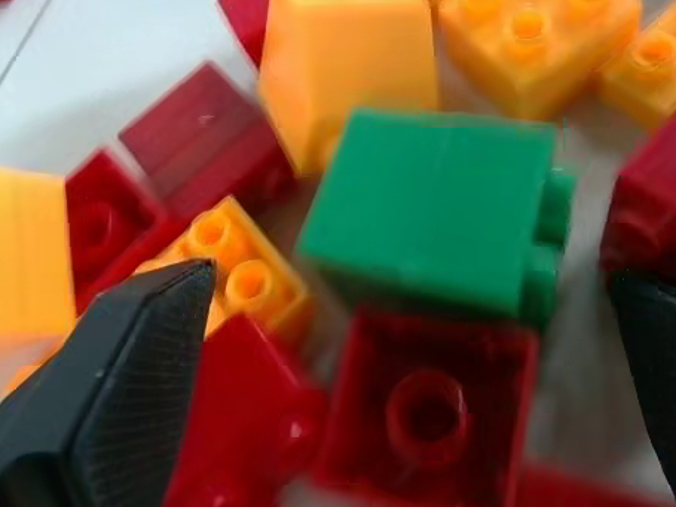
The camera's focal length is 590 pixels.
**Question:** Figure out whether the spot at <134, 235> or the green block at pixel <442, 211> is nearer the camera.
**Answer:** green block at pixel <442, 211>

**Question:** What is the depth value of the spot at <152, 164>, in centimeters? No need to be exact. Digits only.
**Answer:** 14

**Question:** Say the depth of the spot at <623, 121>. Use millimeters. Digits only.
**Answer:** 119

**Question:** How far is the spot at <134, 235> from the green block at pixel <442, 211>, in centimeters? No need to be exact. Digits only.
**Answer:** 7

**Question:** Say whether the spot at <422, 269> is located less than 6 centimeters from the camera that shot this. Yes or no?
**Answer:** No.

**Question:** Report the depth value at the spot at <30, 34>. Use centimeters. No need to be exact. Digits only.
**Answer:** 23

